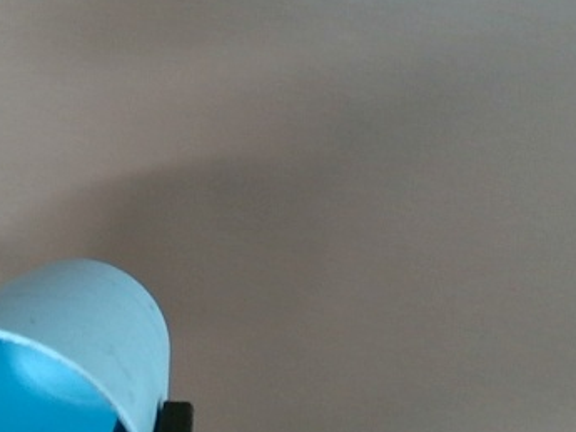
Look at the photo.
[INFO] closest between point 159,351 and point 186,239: Point 159,351.
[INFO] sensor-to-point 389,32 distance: 286 mm.
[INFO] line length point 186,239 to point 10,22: 113 mm.
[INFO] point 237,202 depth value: 283 mm.
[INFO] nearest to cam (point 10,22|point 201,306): Point 10,22.
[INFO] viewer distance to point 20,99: 241 mm.
